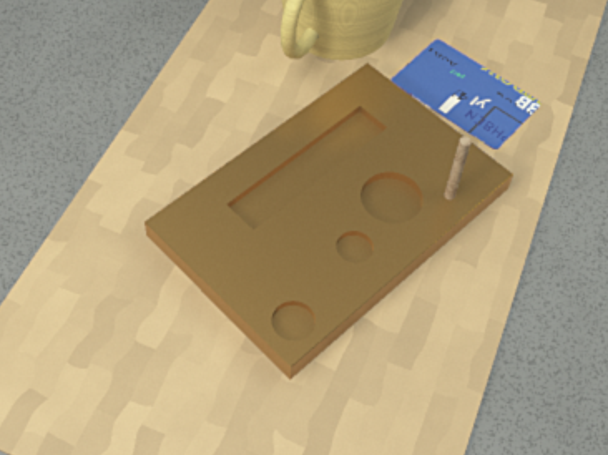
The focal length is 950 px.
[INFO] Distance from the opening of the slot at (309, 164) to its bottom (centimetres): 0.6 cm
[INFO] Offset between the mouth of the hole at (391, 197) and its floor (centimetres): 0.7 cm
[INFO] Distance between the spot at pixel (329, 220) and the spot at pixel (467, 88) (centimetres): 15.0 cm
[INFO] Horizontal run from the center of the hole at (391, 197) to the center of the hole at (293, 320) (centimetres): 9.9 cm
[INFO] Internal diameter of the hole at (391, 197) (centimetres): 3.7 cm
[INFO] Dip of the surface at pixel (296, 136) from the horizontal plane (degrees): 0°
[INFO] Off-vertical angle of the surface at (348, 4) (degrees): 5°
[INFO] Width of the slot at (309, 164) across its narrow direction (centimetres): 2.4 cm
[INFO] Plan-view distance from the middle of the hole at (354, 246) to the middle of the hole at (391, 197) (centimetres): 4.1 cm
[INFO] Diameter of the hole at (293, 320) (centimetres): 2.4 cm
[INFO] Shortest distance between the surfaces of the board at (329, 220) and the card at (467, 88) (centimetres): 1.0 cm
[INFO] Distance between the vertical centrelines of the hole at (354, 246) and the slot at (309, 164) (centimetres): 6.2 cm
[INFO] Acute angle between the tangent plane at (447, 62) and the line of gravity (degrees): 90°
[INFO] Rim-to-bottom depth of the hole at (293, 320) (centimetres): 0.5 cm
